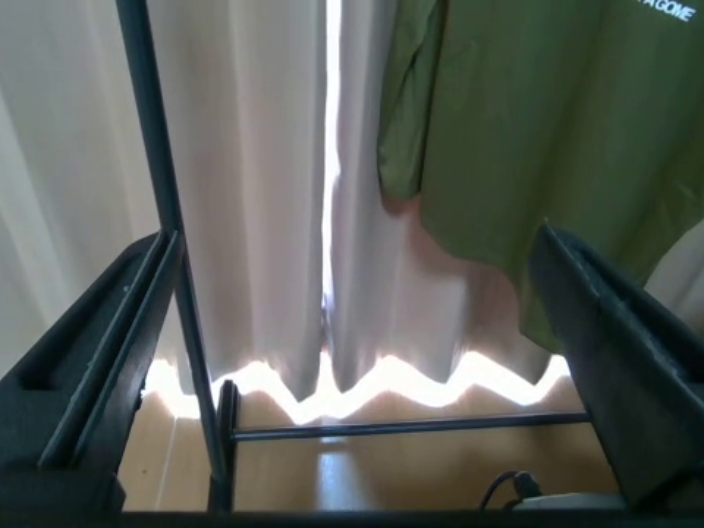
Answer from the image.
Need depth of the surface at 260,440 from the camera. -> 86.6 centimetres
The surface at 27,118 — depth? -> 55.9 centimetres
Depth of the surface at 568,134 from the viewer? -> 46.2 centimetres
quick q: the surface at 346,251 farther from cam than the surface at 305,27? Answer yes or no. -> Yes
